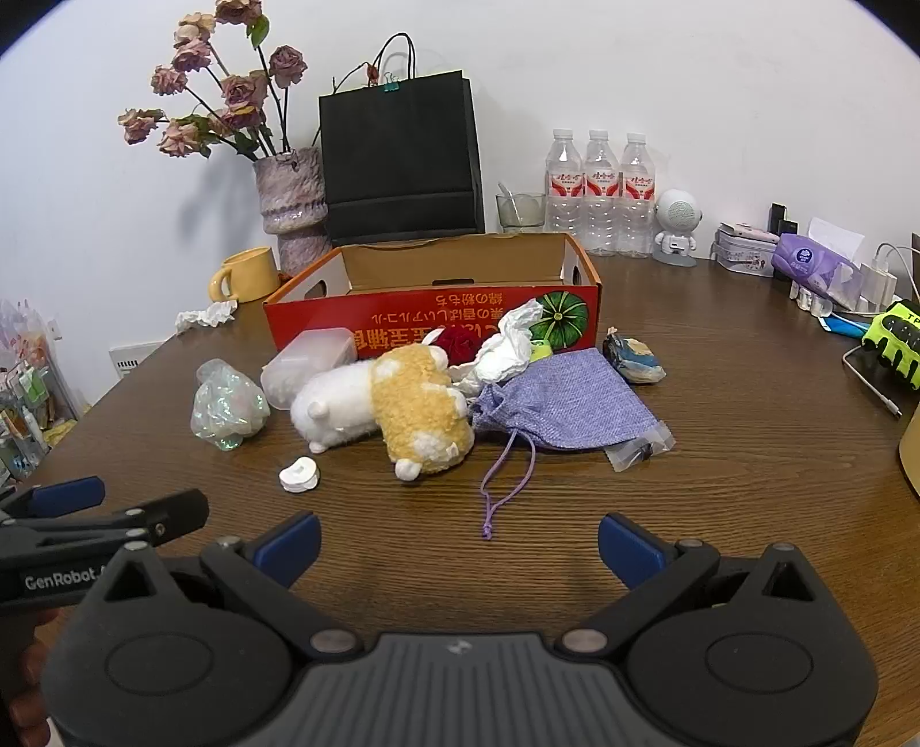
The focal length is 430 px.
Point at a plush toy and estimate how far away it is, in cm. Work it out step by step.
Pixel: (420, 413)
Opposite edges: (379, 424), (461, 393)
Size in the image = √((461 - 379)² + (424 - 393)²) = 88 px
True size ≈ 5.6 cm
Distance = focal length × true size / size in the image = 430 × 5.6 / 88 = 27.4 cm
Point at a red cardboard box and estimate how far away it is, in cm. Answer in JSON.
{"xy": [391, 294], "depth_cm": 37.7}
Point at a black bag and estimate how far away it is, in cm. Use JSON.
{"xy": [401, 151], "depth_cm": 58.2}
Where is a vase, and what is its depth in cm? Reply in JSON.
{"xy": [288, 180], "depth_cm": 61.4}
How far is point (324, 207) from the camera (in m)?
0.68
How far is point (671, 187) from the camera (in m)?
0.63
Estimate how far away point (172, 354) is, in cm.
52.2
